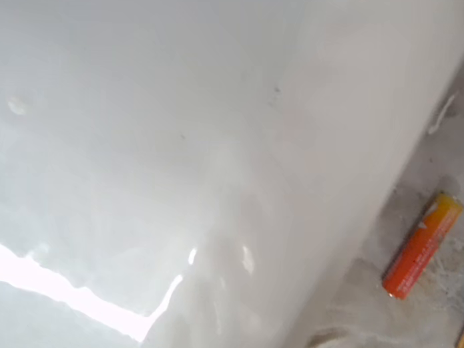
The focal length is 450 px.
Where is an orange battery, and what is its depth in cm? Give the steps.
Position in the image: (440, 215)
Edge pixels: (388, 293), (452, 196)
Size in pixels = sqrt((452 - 388)^2 + (293 - 196)^2) = 116 px
Real size ≈ 4.2 cm
Distance from the camera = focal length * real size / size in pixels = 450 * 4.2 / 116 = 16.3 cm
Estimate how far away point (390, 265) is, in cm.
18.2
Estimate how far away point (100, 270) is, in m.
0.15
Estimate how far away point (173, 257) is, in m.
0.16
